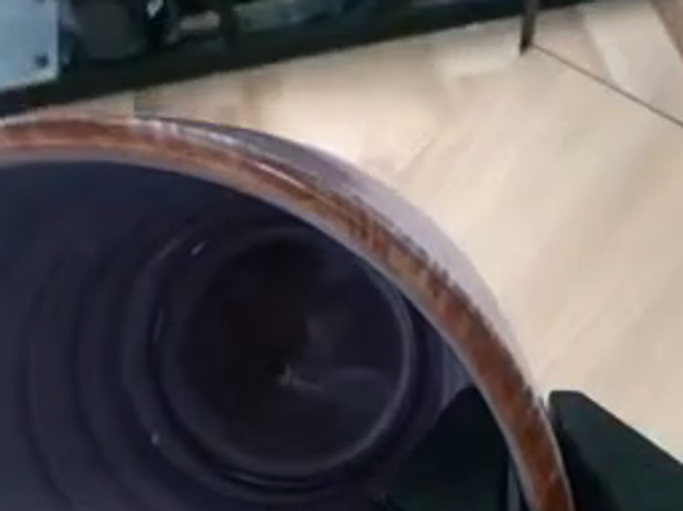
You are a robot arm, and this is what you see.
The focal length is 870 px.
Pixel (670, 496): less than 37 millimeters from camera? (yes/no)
No
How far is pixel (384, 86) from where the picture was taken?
490 millimeters
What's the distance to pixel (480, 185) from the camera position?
393 millimeters
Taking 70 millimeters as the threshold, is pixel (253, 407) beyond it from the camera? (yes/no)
Yes
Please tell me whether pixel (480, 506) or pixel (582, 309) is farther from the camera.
Pixel (582, 309)
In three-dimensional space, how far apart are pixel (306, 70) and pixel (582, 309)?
229 millimeters
